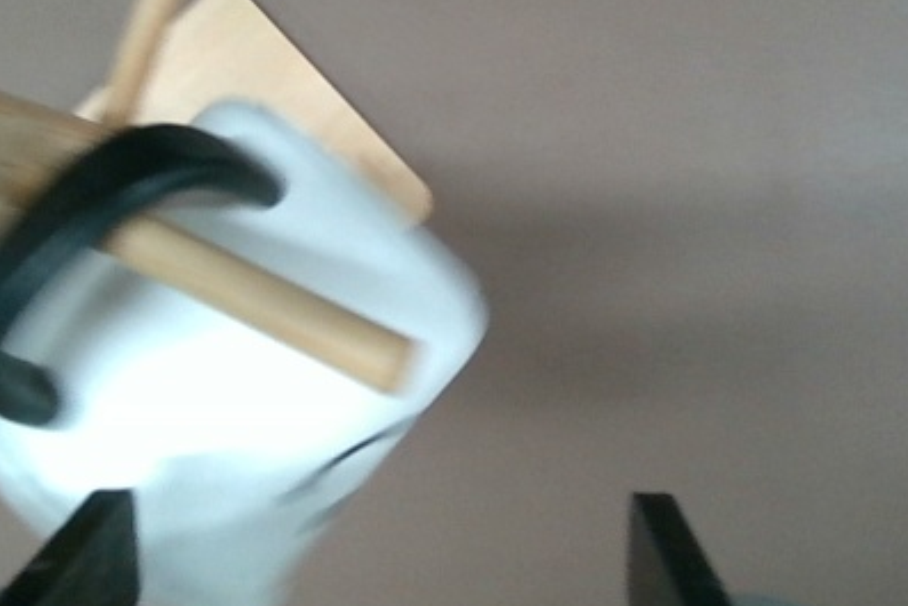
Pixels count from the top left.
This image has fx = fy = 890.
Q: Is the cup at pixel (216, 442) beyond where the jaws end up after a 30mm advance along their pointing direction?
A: nope
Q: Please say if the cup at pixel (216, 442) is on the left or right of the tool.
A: left
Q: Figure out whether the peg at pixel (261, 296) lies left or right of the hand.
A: left
